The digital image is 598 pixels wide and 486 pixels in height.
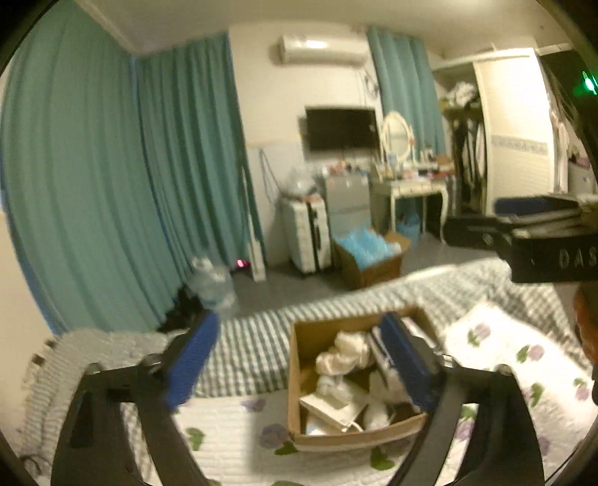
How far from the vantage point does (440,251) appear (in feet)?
6.31

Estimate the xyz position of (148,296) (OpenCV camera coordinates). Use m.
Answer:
(-1.035, 0.308, 1.343)

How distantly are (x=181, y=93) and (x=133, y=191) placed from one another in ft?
3.29

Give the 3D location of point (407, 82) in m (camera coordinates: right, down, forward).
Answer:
(1.180, -1.825, 1.776)

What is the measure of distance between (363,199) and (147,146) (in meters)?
1.94

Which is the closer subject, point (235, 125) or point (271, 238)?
point (235, 125)

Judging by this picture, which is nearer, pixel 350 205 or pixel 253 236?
pixel 350 205

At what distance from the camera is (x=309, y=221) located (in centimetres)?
174.6

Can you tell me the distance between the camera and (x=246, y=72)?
1577mm

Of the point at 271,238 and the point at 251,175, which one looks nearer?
the point at 251,175

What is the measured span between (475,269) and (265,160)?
1.80 metres

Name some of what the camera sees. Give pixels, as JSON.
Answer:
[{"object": "floral quilt", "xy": [505, 355]}, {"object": "knitted grey throw", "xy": [49, 366]}, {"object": "cardboard box", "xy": [299, 374]}]

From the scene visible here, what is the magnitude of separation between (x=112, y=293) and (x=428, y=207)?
2.88 meters

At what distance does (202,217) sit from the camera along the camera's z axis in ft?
6.44

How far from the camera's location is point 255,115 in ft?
5.73

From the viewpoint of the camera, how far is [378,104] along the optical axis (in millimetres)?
1895

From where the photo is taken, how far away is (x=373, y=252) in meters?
1.51

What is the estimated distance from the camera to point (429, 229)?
2.31 metres
